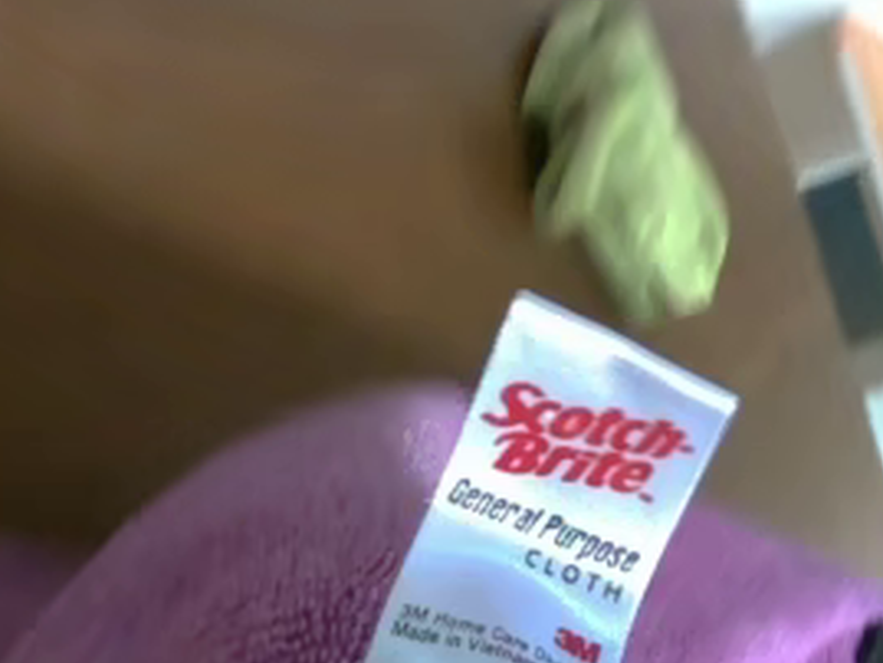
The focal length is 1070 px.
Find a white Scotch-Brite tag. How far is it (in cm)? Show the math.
Location: (595, 418)
Opposite edges: (438, 493), (648, 579)
Size in pixels = √((648 - 438)² + (579 - 493)²) = 227 px
Real size ≈ 2.1 cm
Distance = focal length · real size / size in pixels = 1070 · 2.1 / 227 = 9.9 cm
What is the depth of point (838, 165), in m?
1.197
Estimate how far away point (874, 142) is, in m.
1.192
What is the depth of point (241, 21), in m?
0.373
